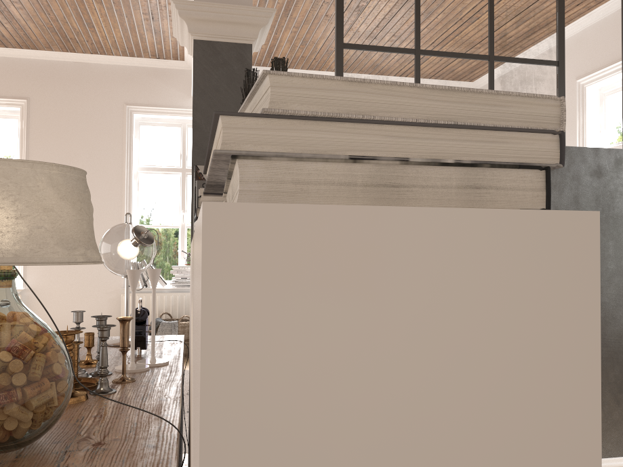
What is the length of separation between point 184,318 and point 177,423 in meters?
5.28

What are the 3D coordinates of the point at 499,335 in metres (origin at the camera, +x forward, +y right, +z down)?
(0.33, 0.10, 0.06)

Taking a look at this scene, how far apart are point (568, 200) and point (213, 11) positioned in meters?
1.70

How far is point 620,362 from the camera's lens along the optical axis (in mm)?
2671

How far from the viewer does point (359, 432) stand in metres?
0.32

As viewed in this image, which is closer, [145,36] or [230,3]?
[230,3]

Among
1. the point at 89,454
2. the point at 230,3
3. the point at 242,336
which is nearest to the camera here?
the point at 242,336

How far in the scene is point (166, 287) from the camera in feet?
21.4

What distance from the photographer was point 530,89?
8.97 ft

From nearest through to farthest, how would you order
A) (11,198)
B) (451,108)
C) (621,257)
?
(451,108) → (11,198) → (621,257)

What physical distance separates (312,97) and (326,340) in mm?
132

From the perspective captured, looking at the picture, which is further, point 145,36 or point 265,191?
point 145,36

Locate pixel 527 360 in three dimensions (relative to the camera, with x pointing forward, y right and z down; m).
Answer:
(0.34, 0.12, 0.07)

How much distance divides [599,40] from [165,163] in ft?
14.6

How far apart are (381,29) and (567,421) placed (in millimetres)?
2472

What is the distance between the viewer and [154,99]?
6.46 m

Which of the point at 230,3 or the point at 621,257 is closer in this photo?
the point at 230,3

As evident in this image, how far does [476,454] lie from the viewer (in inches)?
12.9

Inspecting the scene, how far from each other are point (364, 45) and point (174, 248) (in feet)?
14.9

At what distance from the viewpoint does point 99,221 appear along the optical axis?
631 centimetres

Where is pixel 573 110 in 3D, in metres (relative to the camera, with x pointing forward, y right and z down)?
(5.35, 2.35, -1.11)

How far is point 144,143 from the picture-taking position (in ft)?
21.8

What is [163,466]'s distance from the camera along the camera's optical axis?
2.80ft
